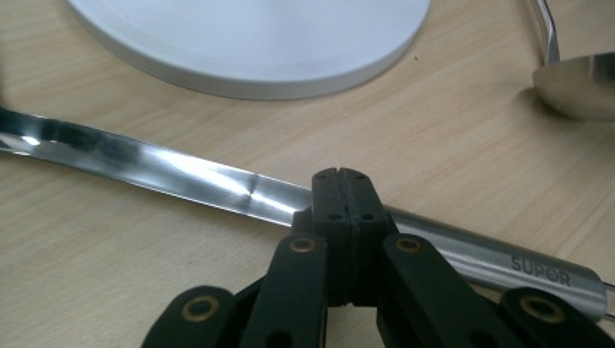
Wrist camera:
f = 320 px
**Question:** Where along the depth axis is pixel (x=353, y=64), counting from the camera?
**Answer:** Pixel (x=353, y=64) sits about 14.7 centimeters away.

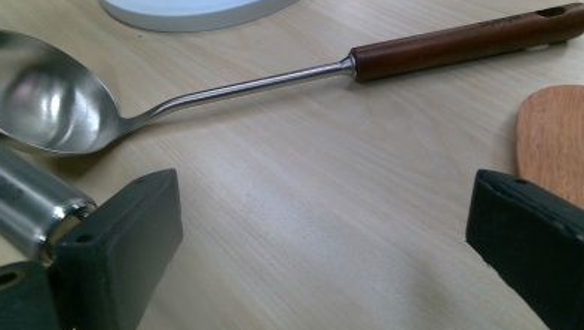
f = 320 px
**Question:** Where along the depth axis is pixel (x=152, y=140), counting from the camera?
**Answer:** Pixel (x=152, y=140) sits about 17.0 centimeters away.

